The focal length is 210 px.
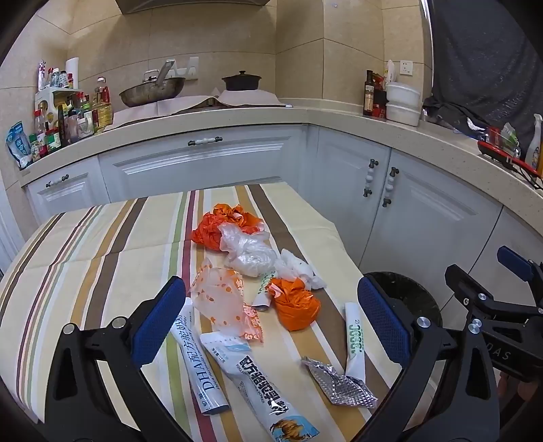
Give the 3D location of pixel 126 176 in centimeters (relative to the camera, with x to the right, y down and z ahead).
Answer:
(-50.6, -14.9, 58.8)

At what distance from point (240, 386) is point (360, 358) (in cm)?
11.2

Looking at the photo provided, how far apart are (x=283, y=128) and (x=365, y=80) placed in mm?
592

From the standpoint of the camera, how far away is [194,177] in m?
0.703

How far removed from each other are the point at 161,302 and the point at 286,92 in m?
1.260

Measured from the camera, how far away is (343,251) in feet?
0.994

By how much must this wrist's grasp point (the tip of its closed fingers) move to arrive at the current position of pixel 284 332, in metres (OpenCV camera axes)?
(0.012, 0.080, 0.063)

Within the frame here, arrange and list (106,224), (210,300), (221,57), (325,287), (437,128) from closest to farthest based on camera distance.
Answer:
(210,300)
(325,287)
(106,224)
(437,128)
(221,57)

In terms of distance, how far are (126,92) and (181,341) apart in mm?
942

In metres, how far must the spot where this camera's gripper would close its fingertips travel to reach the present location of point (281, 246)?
0.183

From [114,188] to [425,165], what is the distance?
95.1 centimetres

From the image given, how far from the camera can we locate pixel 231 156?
726mm

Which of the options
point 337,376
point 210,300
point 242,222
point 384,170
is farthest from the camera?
point 384,170

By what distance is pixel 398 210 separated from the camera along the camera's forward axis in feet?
1.684

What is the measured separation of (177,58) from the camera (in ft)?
2.566

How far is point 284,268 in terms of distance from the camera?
0.224 m

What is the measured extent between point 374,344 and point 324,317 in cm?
6.6

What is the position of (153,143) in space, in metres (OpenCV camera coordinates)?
(-0.392, -0.251, 0.578)

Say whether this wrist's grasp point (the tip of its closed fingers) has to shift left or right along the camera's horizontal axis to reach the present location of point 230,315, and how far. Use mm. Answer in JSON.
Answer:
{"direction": "left", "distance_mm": 37}

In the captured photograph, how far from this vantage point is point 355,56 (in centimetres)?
75.3

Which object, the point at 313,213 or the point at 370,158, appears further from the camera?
the point at 370,158

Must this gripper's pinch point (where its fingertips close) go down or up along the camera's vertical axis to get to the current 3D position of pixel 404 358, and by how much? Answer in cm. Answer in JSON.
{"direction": "down", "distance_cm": 1.7}

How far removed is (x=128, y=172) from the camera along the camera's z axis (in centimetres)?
58.5

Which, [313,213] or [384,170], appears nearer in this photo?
[313,213]

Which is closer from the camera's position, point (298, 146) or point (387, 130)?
point (387, 130)

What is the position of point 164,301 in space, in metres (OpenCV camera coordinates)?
(-0.050, 0.038, 0.083)

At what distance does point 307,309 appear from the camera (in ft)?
0.592
